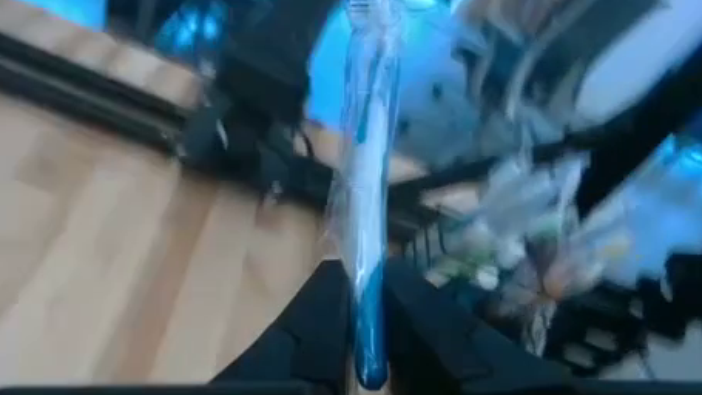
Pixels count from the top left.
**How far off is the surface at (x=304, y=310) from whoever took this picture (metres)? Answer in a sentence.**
The estimated depth of the surface at (x=304, y=310) from the camera is 0.079 m.

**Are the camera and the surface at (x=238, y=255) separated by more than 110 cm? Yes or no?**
No.

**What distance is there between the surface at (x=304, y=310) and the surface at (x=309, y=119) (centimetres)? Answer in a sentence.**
From the surface at (x=304, y=310) to the surface at (x=309, y=119) it is 66.1 cm.

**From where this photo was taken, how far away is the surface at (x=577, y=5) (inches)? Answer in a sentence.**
From the viewpoint of this photo, the surface at (x=577, y=5) is 86.1 in away.

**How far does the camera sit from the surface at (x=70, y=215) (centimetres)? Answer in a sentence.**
Seen from the camera, the surface at (x=70, y=215) lies at a depth of 41.9 cm.

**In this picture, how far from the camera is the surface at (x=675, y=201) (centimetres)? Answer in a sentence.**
Along the camera's viewing axis, the surface at (x=675, y=201) is 361.7 cm out.

